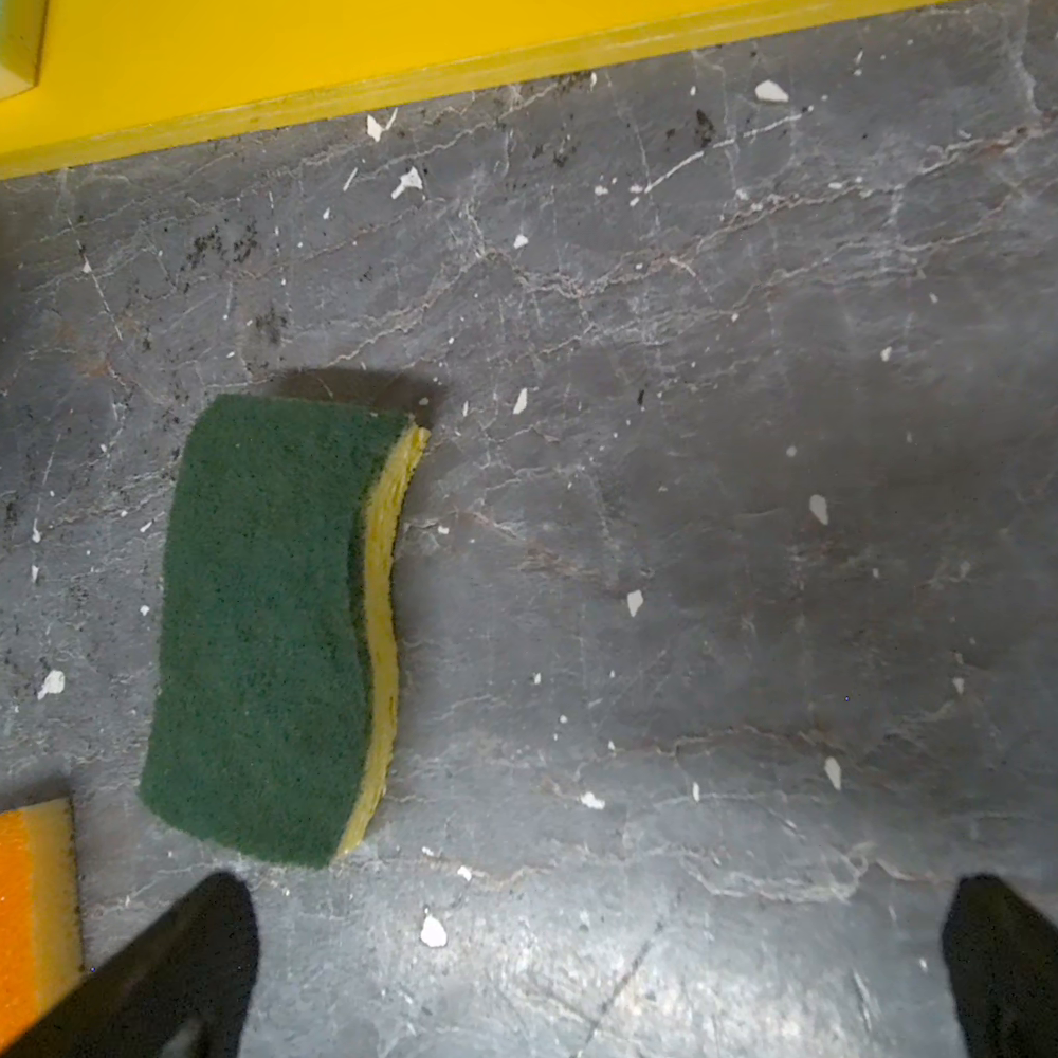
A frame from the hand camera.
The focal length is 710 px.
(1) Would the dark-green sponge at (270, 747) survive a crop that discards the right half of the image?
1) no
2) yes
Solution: 2
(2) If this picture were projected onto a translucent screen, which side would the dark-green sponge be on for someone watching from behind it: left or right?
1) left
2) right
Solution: 2
